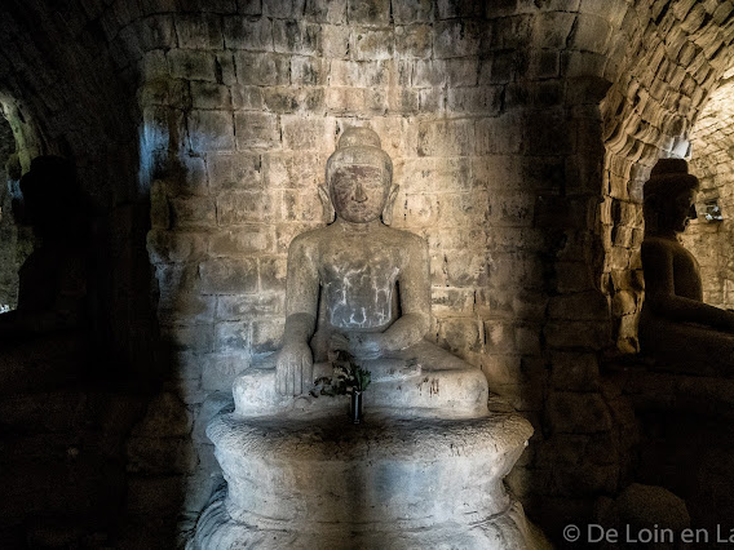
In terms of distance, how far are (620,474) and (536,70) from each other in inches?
115

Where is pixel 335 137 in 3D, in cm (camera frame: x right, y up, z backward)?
(-24, 106, -373)

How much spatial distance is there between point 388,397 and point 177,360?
64.8 inches

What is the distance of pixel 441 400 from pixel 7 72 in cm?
523

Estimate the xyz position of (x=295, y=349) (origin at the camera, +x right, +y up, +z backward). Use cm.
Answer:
(-41, -42, -276)

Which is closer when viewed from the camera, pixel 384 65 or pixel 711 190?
pixel 384 65

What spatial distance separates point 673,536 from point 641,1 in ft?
11.8

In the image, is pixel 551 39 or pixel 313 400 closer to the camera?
pixel 313 400

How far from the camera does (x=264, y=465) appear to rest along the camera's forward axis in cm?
239

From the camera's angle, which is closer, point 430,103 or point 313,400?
point 313,400

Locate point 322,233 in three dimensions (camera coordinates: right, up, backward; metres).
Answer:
(-0.32, 0.30, -3.45)

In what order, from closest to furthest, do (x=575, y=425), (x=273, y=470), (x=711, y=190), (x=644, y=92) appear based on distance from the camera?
1. (x=273, y=470)
2. (x=575, y=425)
3. (x=644, y=92)
4. (x=711, y=190)

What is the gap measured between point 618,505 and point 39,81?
19.6ft

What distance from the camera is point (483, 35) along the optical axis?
350 centimetres

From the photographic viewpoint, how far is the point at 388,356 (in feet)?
9.78

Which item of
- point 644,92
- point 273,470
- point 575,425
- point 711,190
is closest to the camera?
point 273,470

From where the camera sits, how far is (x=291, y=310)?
3.33 metres

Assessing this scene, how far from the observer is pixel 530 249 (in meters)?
3.59

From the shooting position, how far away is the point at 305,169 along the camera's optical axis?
373 centimetres

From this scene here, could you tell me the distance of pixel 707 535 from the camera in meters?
3.33

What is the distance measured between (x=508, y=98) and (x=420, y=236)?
1202 millimetres

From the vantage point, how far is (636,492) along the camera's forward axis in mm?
3014

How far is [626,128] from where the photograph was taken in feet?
13.4
